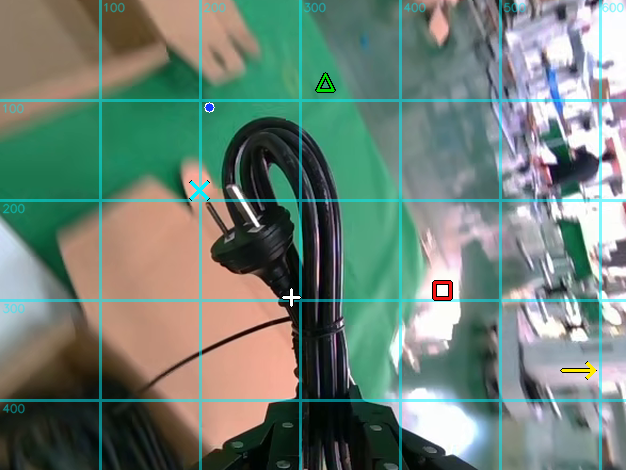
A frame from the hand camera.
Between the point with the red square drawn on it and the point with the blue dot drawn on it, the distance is 296.1 centimetres.
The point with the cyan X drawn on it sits 41.4 centimetres from the camera.
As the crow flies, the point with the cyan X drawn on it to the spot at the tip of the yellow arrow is 322.8 centimetres.
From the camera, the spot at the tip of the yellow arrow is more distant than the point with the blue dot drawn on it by 231.2 centimetres.
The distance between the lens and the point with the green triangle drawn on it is 68.7 centimetres.
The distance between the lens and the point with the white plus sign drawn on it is 13.4 centimetres.
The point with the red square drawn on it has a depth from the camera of 315.9 centimetres.
